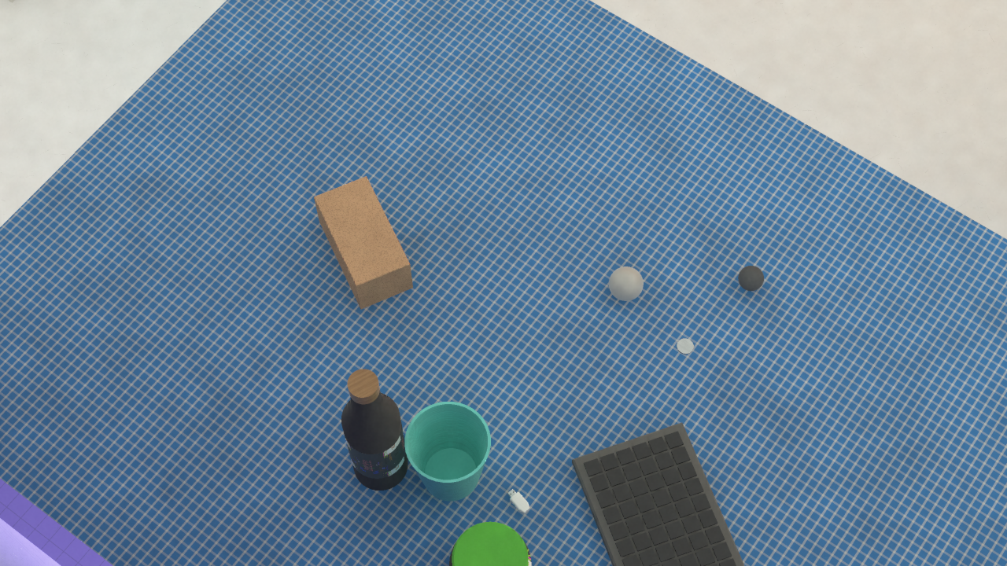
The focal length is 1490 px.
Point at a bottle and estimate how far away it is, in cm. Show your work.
Location: (374, 433)
Edge pixels: (344, 436), (400, 422)
Span in pixels = √((400 − 344)² + (436 − 422)²) = 58 px
Physical span ≈ 5.8 cm
Distance = focal length × physical span / span in pixels = 1490 × 5.8 / 58 = 149.0 cm
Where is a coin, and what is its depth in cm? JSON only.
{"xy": [684, 346], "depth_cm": 169.8}
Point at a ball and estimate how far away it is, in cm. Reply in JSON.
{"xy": [625, 284], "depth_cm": 169.4}
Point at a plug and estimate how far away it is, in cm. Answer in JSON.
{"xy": [518, 501], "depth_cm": 160.9}
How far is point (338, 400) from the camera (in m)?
1.671
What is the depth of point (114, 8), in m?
2.894
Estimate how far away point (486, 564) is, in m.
1.484
